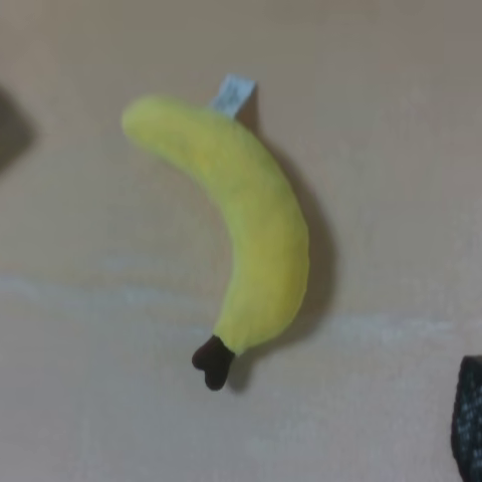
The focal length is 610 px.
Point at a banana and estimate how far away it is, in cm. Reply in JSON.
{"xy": [242, 227], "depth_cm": 34.4}
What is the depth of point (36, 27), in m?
0.406
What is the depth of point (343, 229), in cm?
37.8
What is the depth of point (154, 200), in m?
0.393
